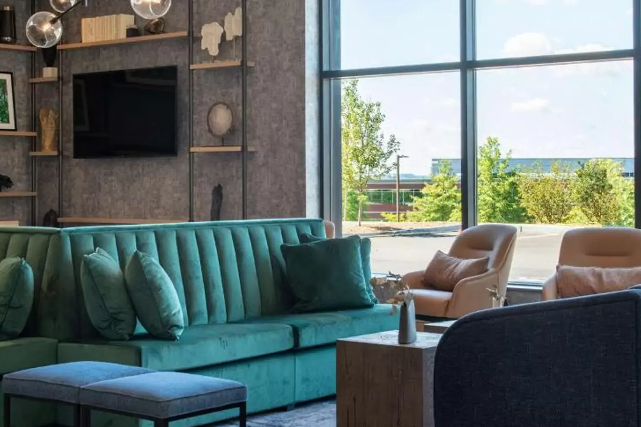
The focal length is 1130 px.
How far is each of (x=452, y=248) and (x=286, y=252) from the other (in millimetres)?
1662

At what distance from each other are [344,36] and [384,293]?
2078 mm

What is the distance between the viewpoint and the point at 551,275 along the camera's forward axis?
25.4ft

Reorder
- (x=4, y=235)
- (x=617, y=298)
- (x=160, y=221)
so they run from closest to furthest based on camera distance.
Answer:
1. (x=617, y=298)
2. (x=4, y=235)
3. (x=160, y=221)

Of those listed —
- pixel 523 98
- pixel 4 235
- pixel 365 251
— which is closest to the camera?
pixel 4 235

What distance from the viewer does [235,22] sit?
29.2 ft

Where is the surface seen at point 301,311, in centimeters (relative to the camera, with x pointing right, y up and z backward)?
(-10, -53, -617)

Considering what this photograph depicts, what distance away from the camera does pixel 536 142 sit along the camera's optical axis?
25.9ft

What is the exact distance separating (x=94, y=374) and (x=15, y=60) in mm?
6851

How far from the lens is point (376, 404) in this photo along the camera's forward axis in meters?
4.70

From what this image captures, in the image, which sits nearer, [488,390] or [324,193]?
[488,390]

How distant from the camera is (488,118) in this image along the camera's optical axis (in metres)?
8.13

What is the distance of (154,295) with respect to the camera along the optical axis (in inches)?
199

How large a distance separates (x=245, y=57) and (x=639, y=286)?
19.8 feet

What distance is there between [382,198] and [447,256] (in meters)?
1.39

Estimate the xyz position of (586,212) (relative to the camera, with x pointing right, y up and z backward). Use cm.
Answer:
(180, 1, -768)

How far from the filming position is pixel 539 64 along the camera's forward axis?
782 centimetres

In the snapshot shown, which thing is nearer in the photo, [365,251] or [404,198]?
[365,251]

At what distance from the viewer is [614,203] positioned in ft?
24.8

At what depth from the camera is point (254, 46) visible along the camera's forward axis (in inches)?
350

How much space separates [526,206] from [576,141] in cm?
58

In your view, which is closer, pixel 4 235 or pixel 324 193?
pixel 4 235

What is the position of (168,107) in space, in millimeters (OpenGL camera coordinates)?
(-1264, 882, -9376)
